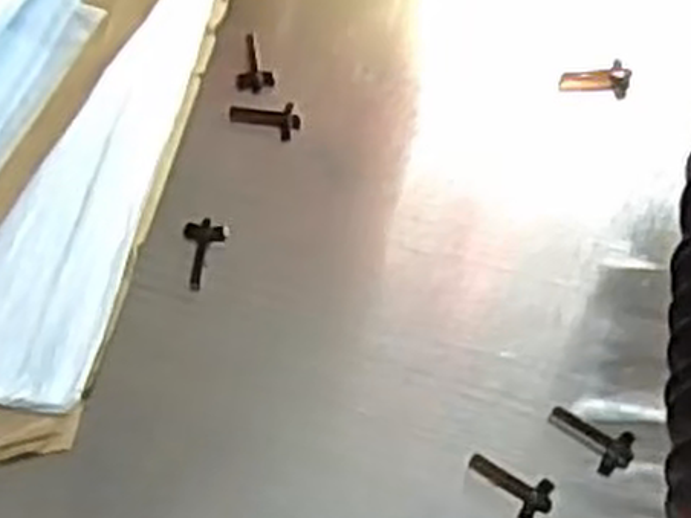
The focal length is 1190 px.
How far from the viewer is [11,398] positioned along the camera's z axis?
1.316 ft

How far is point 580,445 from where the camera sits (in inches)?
16.18

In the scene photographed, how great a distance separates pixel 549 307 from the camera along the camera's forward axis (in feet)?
1.453

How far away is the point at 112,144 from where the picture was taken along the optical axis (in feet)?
1.525

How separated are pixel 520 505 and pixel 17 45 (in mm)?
266

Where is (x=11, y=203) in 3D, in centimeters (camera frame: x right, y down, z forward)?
(-12.6, -2.1, 44.2)

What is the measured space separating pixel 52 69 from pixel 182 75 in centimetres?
5.3

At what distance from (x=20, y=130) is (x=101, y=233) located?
55 millimetres

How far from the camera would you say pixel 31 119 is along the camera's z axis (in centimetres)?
46.3

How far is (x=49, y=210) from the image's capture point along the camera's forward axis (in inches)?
17.52

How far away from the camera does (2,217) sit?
1.438ft

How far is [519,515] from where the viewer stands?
0.396 metres

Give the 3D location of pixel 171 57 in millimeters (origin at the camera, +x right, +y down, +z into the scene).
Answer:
(-72, -83, 494)

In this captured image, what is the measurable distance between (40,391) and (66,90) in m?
0.130

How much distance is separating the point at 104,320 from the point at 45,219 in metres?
0.049

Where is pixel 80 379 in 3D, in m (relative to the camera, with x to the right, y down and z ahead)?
(-0.093, 0.042, 0.409)

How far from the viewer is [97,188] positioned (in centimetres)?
45.5
